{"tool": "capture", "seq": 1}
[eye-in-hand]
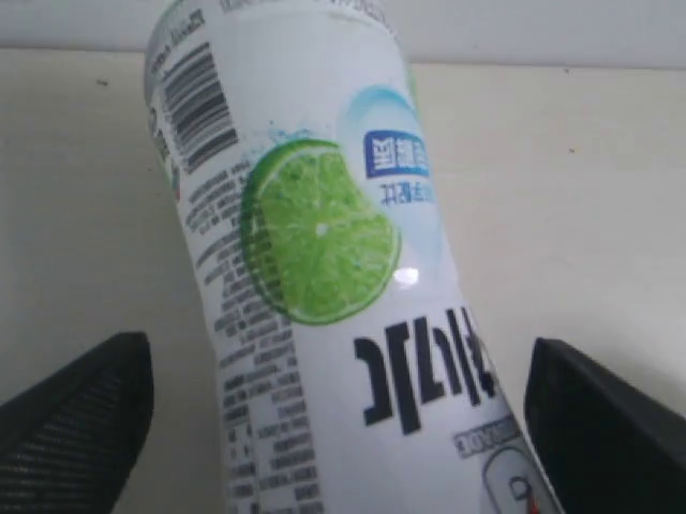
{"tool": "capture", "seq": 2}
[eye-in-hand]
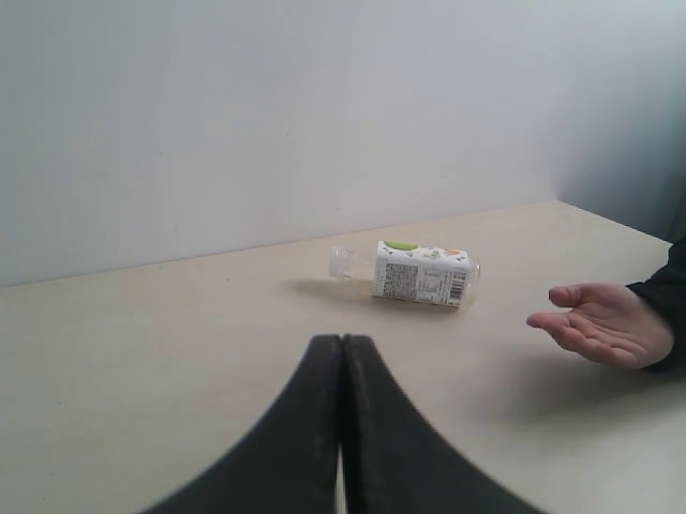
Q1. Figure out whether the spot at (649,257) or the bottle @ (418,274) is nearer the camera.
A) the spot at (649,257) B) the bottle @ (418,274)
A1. B

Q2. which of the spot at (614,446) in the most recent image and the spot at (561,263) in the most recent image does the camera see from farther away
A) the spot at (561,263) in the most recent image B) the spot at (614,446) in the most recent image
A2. A

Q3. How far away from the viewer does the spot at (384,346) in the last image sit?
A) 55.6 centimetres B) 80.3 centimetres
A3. A

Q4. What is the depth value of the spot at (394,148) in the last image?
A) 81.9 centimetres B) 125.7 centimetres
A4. A

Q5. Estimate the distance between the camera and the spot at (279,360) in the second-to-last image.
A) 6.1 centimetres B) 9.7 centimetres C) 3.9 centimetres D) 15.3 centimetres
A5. B

